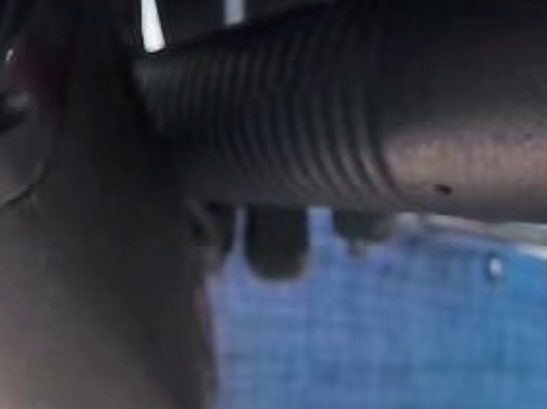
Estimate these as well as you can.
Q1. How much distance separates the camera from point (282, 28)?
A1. 7.2 cm

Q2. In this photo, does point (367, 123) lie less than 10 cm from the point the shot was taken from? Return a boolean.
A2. True

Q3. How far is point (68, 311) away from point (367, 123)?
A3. 4.0 cm

